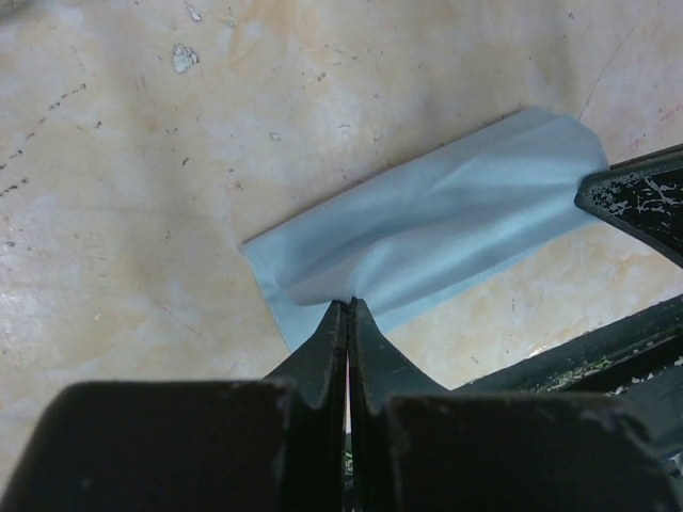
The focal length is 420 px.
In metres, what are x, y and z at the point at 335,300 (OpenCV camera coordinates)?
(-0.004, 0.016, 0.149)

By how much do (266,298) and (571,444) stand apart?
14.2cm

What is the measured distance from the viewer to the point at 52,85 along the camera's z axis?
13.0cm

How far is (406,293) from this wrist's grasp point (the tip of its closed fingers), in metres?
0.024

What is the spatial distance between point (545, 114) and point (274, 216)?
123 millimetres

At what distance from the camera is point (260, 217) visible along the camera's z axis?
6.23 inches

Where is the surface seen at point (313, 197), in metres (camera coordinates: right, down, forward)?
(-0.013, -0.023, 0.163)

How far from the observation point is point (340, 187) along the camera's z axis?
16.5cm

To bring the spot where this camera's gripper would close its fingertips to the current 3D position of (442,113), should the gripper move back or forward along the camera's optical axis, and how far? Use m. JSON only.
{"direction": "forward", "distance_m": 0.023}

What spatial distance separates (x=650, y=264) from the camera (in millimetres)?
227

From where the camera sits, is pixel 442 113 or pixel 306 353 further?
pixel 442 113

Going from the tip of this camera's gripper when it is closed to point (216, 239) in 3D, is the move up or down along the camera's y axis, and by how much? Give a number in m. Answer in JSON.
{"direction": "up", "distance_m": 0.026}

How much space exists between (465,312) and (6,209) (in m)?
0.182

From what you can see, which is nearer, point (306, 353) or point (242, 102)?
point (306, 353)

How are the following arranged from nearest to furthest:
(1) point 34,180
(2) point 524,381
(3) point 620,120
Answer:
1. (1) point 34,180
2. (3) point 620,120
3. (2) point 524,381

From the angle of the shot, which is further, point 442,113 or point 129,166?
point 442,113

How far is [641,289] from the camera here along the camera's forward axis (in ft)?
0.752

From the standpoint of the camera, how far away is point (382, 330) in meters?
0.179

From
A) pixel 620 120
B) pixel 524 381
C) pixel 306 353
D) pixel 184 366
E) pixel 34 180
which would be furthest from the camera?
pixel 524 381

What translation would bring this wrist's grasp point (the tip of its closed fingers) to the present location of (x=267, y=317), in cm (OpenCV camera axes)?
(-3.3, 0.5, 1.8)

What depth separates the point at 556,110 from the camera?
189 millimetres

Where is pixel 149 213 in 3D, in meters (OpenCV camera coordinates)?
(-0.070, -0.015, 0.146)

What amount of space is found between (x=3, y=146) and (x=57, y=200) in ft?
0.069

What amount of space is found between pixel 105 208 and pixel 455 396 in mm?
145

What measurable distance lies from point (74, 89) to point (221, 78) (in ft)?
0.152

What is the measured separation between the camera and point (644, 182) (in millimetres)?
134

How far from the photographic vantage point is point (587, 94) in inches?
7.57
